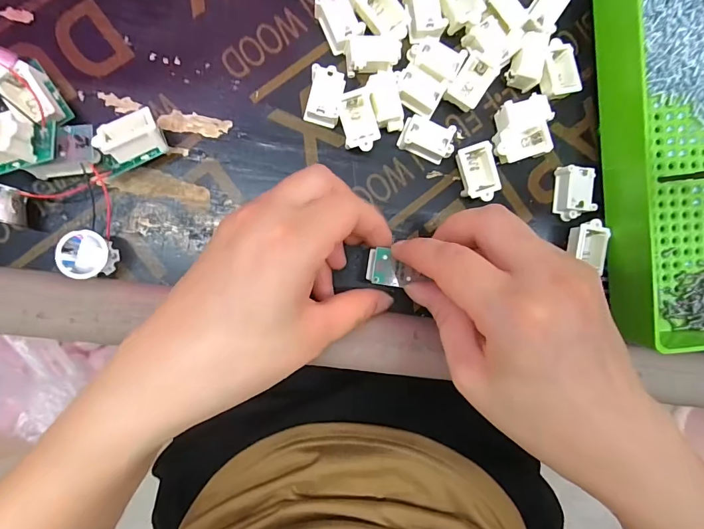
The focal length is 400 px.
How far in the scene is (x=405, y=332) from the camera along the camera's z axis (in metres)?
0.215

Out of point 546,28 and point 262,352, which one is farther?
point 546,28

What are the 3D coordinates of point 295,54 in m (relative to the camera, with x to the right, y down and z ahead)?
(-0.031, -0.114, 0.216)

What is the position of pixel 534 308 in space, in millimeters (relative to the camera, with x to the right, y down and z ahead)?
(65, 15, 141)

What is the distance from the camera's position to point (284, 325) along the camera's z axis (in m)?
0.160

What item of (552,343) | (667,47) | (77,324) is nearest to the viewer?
(552,343)

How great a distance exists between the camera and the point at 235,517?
276 mm

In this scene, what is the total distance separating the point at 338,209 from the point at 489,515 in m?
0.261

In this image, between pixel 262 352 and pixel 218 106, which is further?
pixel 218 106

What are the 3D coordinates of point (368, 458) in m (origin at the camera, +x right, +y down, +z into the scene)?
(0.012, 0.134, 0.277)

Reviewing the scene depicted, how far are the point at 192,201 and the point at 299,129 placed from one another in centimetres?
6.9

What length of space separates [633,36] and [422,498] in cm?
30.1

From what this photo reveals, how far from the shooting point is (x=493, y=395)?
0.161 m

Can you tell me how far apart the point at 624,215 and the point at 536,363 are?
12.6 centimetres

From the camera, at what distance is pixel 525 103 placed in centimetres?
21.5

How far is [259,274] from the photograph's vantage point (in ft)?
0.502

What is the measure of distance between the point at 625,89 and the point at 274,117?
0.598 ft

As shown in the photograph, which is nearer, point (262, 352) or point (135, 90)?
point (262, 352)

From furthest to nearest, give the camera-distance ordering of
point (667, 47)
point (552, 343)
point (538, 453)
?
1. point (667, 47)
2. point (538, 453)
3. point (552, 343)

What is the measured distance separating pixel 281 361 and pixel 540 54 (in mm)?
208

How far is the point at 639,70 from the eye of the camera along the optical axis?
0.194 metres

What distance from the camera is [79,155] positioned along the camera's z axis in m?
0.191

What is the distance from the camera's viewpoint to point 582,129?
23.5 cm
